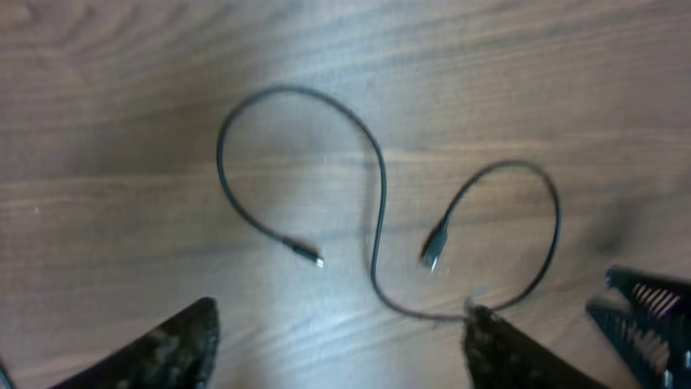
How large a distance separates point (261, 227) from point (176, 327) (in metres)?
0.242

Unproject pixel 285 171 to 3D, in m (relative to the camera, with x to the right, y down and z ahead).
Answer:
(-0.053, -0.021, 0.305)

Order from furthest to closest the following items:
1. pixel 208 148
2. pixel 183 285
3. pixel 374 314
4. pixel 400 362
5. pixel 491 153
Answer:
pixel 400 362 → pixel 374 314 → pixel 491 153 → pixel 183 285 → pixel 208 148

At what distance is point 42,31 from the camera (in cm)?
24.4

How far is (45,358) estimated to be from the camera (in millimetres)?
311

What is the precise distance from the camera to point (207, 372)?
0.089 m

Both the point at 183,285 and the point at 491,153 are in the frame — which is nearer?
the point at 183,285

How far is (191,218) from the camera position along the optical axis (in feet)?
0.986

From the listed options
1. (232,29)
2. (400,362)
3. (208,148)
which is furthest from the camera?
(400,362)

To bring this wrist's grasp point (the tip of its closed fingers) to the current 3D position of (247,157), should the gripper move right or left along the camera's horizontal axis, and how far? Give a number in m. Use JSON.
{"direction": "left", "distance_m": 0.082}

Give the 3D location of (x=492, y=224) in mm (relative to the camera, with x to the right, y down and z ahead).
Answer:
(151, 30, 362)

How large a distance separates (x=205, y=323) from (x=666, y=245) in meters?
0.536

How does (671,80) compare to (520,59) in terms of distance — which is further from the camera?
(671,80)

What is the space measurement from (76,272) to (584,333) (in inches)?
21.89

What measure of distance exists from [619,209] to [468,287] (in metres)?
0.193

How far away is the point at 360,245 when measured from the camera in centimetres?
33.9

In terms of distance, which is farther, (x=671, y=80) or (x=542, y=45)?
(x=671, y=80)

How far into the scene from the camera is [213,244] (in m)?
0.311

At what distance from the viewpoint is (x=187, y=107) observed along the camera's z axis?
0.275 m

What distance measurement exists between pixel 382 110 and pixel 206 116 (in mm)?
146

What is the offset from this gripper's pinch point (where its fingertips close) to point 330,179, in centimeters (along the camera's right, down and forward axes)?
(-1.3, -4.7, 21.9)

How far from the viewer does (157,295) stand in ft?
1.029

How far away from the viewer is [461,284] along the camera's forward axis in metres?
0.376

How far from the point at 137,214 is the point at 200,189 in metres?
0.055

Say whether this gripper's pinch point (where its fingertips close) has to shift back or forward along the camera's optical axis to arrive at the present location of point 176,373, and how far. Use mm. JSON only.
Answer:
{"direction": "back", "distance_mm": 20}

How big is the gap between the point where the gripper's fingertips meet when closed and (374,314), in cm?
28.6

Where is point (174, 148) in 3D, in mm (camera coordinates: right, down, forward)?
(-139, -38, 282)
